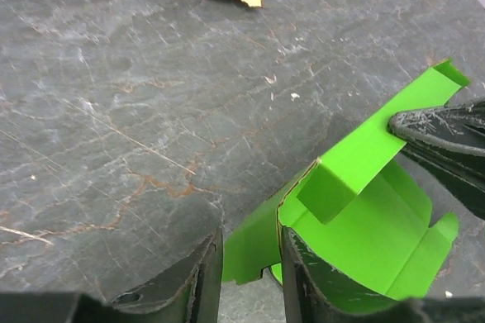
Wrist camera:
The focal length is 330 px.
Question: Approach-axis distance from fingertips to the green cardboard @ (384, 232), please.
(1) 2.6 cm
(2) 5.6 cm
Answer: (2)

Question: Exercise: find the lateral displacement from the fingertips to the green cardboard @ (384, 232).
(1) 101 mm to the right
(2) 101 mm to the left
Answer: (1)

